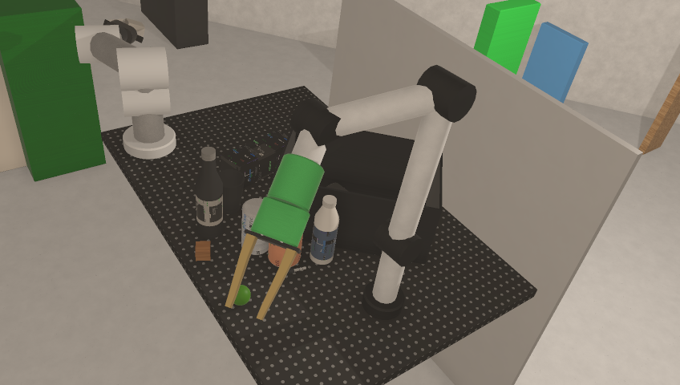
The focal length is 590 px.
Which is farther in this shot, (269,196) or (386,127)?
(386,127)

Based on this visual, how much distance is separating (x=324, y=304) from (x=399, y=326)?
0.545ft

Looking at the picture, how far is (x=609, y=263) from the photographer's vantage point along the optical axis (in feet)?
8.314

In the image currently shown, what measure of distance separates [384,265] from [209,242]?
0.406m

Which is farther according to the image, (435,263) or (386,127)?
(386,127)

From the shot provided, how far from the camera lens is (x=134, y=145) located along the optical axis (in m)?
1.541

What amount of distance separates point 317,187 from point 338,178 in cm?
62.6

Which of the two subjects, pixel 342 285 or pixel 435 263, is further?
pixel 435 263

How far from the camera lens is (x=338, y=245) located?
4.554 feet

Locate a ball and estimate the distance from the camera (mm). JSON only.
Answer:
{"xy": [242, 295], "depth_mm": 1198}

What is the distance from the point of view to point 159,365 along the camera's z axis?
6.182 feet

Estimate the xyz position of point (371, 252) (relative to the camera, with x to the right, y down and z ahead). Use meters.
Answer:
(0.075, 0.141, 1.386)

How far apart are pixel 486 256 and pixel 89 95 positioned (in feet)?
5.793

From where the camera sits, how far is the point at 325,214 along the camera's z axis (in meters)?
1.260

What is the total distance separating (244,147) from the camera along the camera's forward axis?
152.4cm

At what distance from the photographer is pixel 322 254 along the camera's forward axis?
1322 millimetres

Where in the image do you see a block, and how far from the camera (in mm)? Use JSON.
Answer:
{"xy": [203, 251], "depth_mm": 1287}

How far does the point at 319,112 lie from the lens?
0.966 m

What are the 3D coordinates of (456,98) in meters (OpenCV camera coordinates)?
(0.183, -0.148, 0.918)

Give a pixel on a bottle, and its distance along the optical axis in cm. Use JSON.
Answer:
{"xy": [325, 232], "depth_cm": 127.8}
